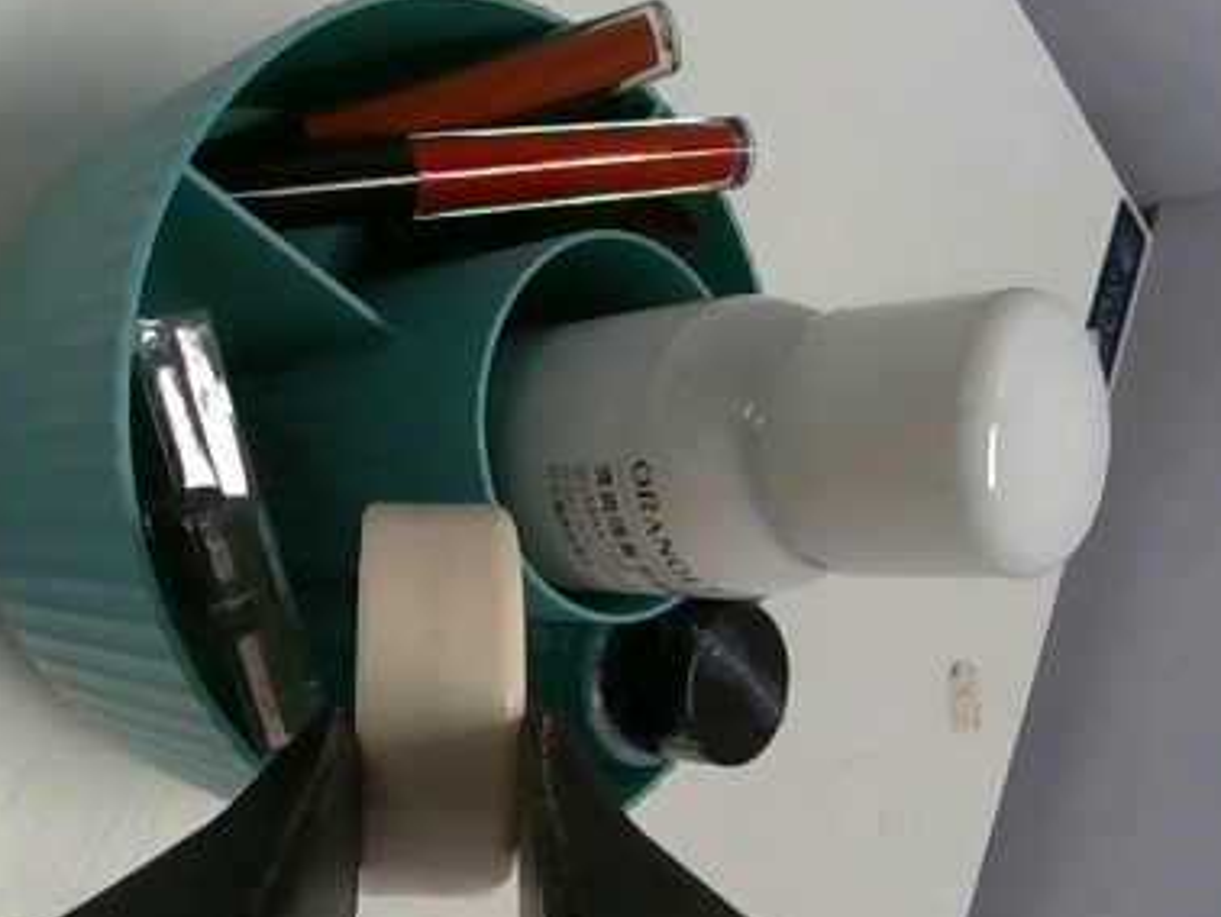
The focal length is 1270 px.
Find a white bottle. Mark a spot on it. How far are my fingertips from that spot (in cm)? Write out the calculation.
Where the fingertips would meet: at (438, 738), depth ≈ 14.9 cm
White bottle: at (725, 447), depth ≈ 16.6 cm
Ahead = object depth − fingertip depth = 16.6 − 14.9 = 1.7 cm
Right of the fingertips ≈ 3.7 cm
Down from the fingertips ≈ -3.6 cm
Distance = √(ahead² + right² + down²) = √(1.7² + 3.7² + (-3.6)²) = 5.4 cm
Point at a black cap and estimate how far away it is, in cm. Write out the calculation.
Position in the image: (696, 676)
Opposite edges: (599, 684), (786, 684)
Apparent size = 786 − 599 = 187 px
Real size ≈ 3.4 cm
Depth = focal length × real size ÷ apparent size = 1270 × 3.4 ÷ 187 = 23.1 cm
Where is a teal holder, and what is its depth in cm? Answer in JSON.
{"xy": [137, 237], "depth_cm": 17.2}
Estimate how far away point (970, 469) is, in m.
0.145
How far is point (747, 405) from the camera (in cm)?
16.5
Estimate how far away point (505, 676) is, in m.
0.137
